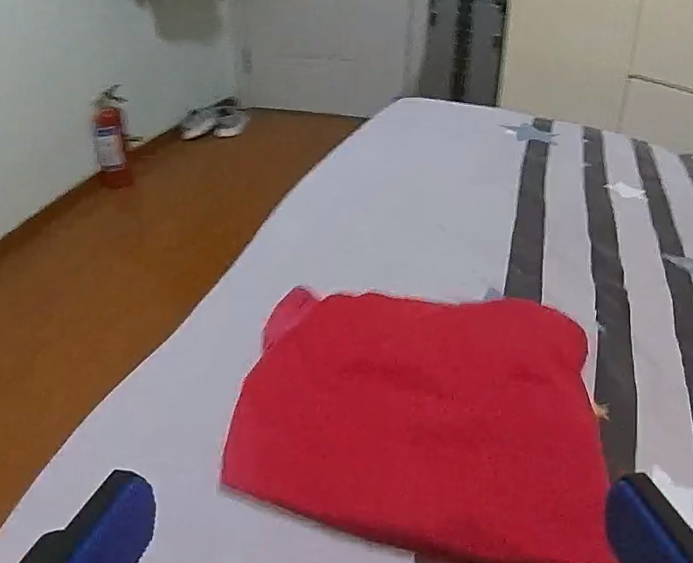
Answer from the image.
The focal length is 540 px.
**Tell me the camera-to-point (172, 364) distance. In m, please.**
0.45 m

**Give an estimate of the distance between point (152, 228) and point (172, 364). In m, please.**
1.22 m

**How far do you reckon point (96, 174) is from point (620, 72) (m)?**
1.75 m

